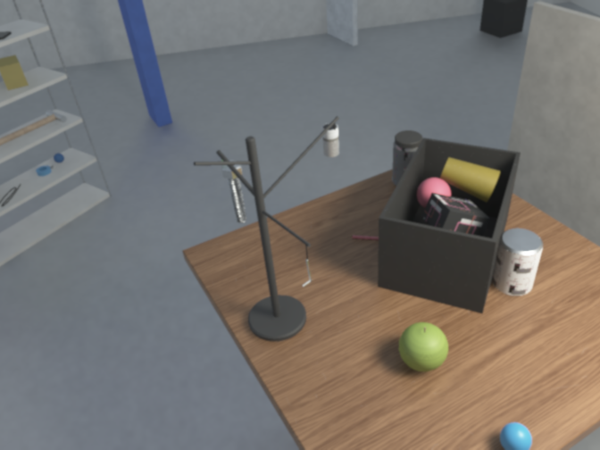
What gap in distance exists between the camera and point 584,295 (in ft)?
3.240

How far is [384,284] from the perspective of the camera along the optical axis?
3.402 feet

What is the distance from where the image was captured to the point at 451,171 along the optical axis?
1051 millimetres

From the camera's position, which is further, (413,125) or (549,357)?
(413,125)

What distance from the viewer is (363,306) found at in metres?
1.012

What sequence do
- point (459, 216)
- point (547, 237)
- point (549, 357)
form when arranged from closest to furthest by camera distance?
point (549, 357) → point (459, 216) → point (547, 237)

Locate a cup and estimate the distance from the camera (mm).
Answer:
(470, 178), 1038 mm

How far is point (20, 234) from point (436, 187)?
1.944 metres

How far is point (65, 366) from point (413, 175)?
131.9 cm

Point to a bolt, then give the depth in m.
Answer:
(235, 192), 0.906 m

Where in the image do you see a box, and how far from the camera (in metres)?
(454, 214), 0.970 metres

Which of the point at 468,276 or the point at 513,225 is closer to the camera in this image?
the point at 468,276

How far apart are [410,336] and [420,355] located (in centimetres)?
3.5

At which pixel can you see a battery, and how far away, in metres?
(330, 141), 0.879 metres

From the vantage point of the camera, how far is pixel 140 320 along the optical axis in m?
1.902

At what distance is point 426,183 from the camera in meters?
1.071

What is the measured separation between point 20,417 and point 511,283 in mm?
1460

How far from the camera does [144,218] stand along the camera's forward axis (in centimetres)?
238.5

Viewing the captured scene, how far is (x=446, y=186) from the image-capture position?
106.7 cm

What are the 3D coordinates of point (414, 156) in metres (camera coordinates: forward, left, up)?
(1.095, -0.234, 0.139)

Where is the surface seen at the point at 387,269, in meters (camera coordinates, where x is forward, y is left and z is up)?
(1.010, -0.164, -0.083)
